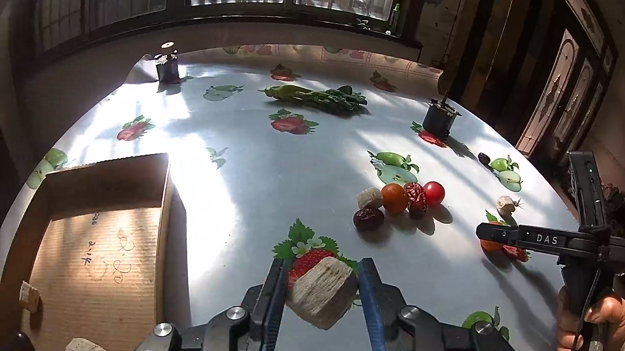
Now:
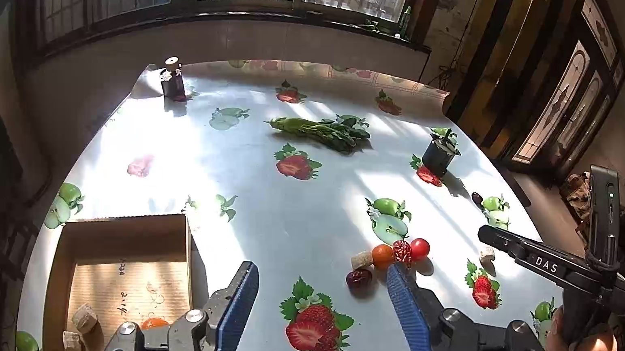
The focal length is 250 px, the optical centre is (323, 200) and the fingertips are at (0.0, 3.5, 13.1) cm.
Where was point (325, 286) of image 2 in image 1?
[327, 230]
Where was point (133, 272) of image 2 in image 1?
[106, 221]
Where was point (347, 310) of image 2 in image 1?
[356, 256]
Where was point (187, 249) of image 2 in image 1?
[165, 192]
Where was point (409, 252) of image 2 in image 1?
[423, 193]
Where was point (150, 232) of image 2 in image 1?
[131, 180]
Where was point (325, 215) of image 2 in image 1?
[324, 164]
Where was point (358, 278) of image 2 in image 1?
[367, 216]
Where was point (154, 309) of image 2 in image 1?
[121, 257]
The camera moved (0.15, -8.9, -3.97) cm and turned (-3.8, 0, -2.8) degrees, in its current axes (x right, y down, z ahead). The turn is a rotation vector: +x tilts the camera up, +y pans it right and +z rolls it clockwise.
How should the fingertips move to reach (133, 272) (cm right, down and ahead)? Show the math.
In image 1: (106, 221)
Lens distortion: too large to triangulate
Depth ≈ 22.6 cm
Right of the camera ≈ -22.7 cm
Down from the camera ≈ 8.7 cm
Offset = (right, down, depth) − fingertips = (-22.7, 8.7, 22.6) − (0.0, 3.5, 13.1) = (-22.7, 5.2, 9.5) cm
Between the fingers? no
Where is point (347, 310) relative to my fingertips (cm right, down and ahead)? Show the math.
In image 1: (356, 256)
Lens distortion: too large to triangulate
Depth ≈ 26.6 cm
Right of the camera ≈ 2.8 cm
Down from the camera ≈ 12.7 cm
Offset = (right, down, depth) − fingertips = (2.8, 12.7, 26.6) − (0.0, 3.5, 13.1) = (2.8, 9.2, 13.5) cm
Between the fingers? no
